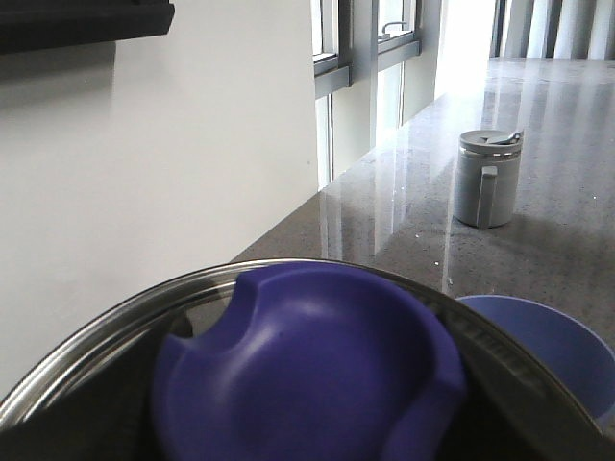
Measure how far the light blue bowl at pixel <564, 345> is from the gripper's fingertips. ~15.3 inches.
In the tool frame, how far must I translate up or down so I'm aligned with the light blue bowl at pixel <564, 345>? Down 7.3 inches.
